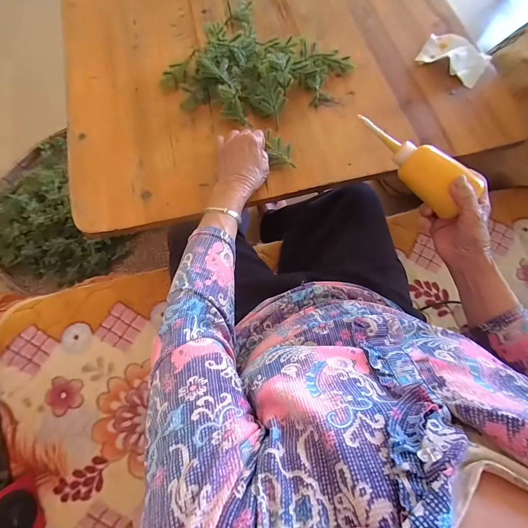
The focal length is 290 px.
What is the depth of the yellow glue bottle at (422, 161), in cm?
37.8
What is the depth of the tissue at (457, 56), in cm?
53.4
